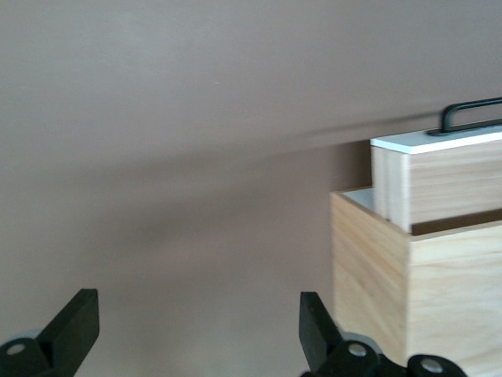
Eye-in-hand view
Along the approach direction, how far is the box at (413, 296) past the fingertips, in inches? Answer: 9.2 inches
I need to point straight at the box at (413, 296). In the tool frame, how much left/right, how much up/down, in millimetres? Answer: 239 millimetres right, 112 millimetres down
